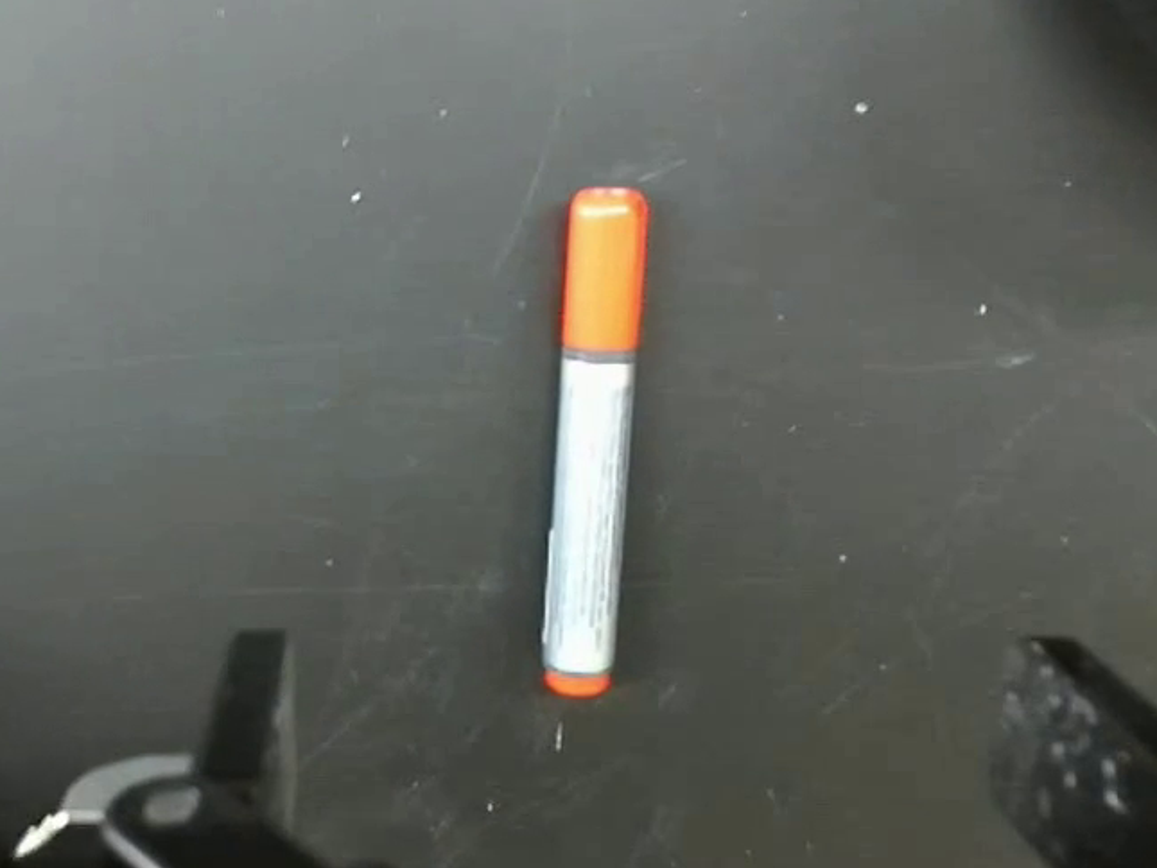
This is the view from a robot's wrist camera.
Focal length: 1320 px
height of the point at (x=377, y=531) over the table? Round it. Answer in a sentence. Its height is 0 cm.
